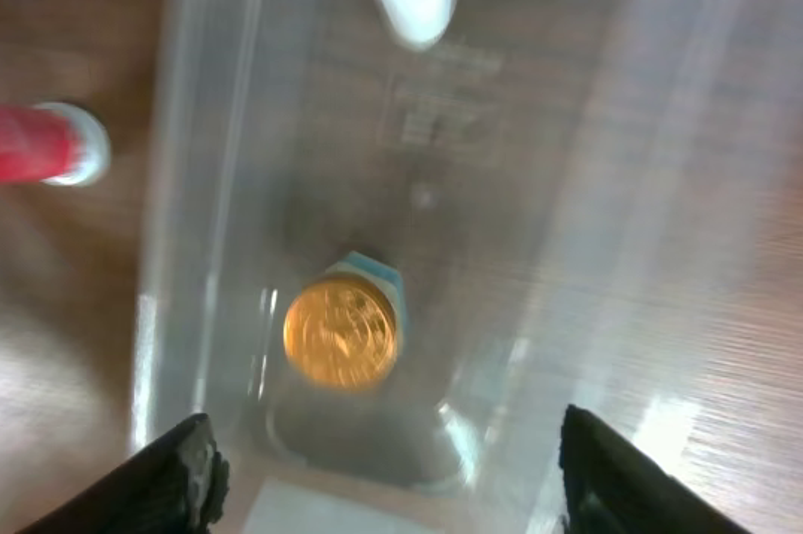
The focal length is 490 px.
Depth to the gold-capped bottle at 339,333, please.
Roughly 16.6 cm.

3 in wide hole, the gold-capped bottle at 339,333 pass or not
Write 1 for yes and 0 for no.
1

